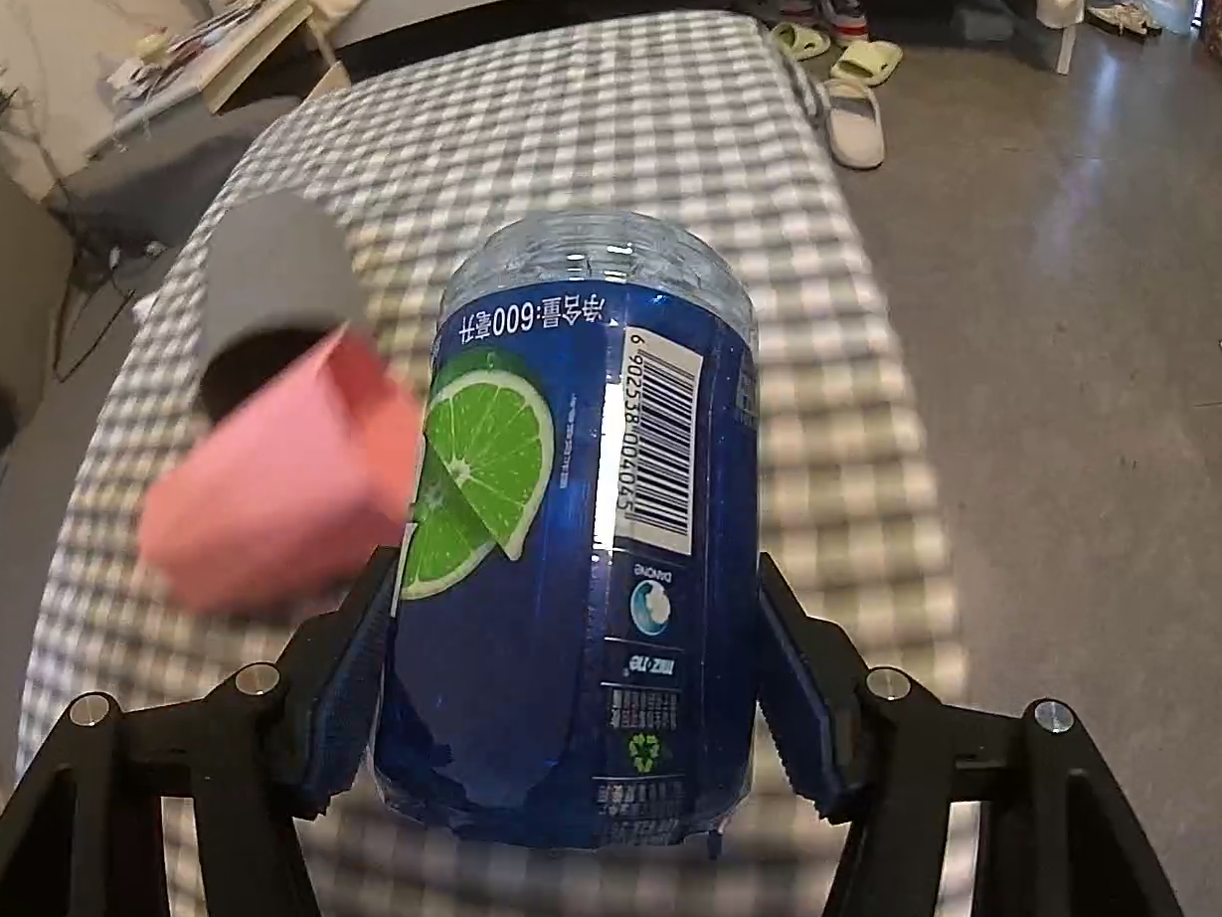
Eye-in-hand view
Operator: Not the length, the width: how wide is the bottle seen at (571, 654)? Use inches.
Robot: The bottle seen at (571, 654): about 2.3 in.
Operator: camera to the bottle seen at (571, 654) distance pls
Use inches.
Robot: It's 3.1 in away.
